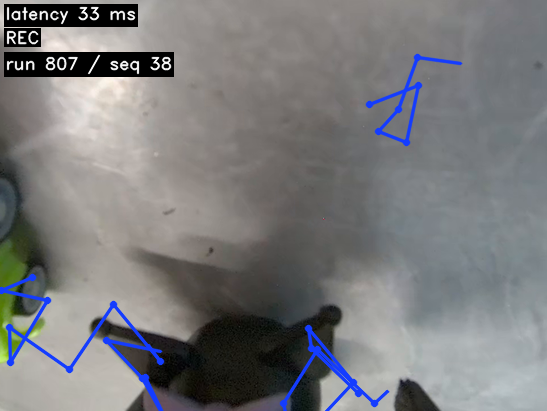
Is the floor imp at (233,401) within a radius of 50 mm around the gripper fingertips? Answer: yes
